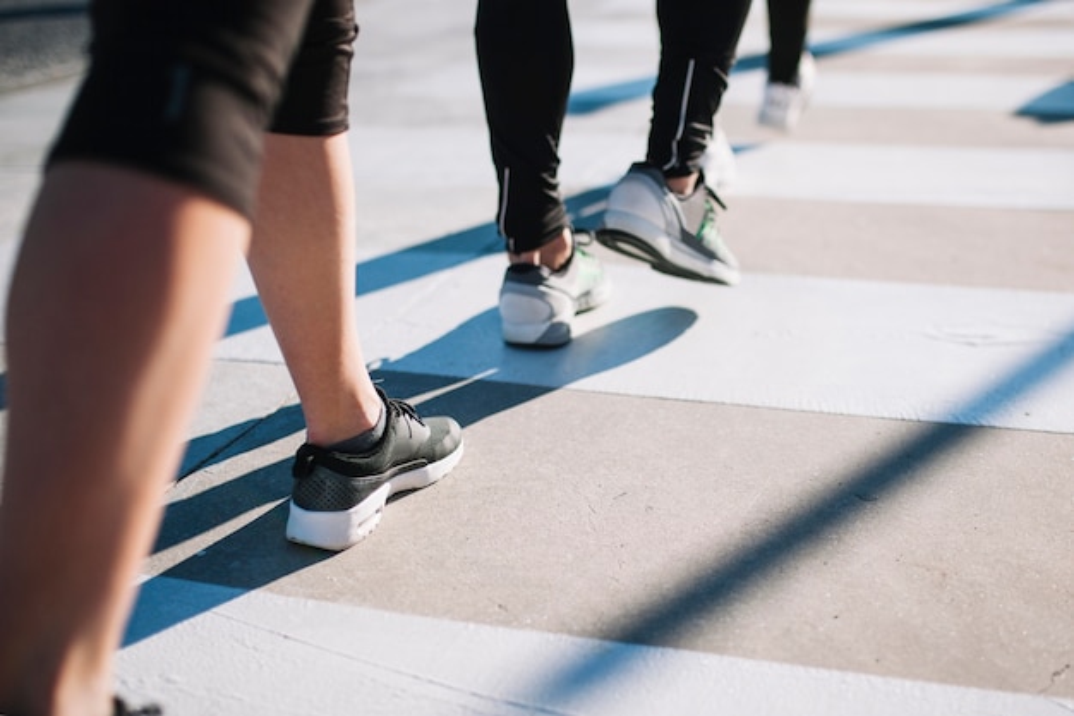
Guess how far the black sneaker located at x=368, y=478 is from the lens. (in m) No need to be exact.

1.83 metres

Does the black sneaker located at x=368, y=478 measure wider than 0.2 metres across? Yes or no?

No

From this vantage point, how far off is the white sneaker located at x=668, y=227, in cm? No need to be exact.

233 centimetres

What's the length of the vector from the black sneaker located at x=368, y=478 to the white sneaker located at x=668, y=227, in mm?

702 millimetres

